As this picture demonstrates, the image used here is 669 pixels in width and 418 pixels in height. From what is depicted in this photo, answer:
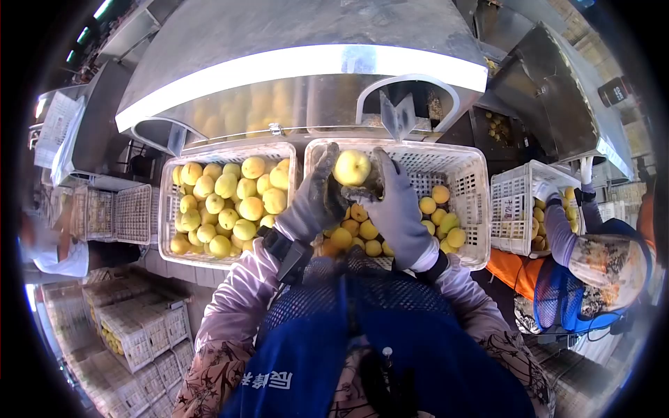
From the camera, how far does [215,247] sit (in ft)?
1.864

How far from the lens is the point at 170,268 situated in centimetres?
131.7

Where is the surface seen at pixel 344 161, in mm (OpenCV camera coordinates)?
(1, -86, 338)

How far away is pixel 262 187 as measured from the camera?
2.025ft

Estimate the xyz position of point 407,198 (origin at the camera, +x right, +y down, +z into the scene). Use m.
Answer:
(0.093, -0.025, 0.308)

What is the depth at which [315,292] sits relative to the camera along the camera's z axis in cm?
27.8

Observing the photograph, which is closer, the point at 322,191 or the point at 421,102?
the point at 322,191

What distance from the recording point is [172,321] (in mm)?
1141

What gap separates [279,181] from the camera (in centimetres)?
58.0

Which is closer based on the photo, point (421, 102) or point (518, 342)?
point (518, 342)

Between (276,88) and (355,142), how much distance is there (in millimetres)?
347

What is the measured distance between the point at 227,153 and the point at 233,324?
503 mm

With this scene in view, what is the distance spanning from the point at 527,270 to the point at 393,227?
1.998 feet

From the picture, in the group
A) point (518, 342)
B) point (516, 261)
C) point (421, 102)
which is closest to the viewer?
point (518, 342)

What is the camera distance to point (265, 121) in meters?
0.595

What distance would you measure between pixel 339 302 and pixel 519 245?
28.58 inches

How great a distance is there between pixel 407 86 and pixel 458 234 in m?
0.487

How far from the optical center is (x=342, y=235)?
682 mm

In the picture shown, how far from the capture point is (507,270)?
1.940 ft

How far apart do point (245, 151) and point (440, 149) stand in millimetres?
565

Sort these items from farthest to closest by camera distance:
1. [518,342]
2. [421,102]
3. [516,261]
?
1. [516,261]
2. [421,102]
3. [518,342]

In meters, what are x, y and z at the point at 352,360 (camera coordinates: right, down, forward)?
(0.008, 0.135, 0.165)
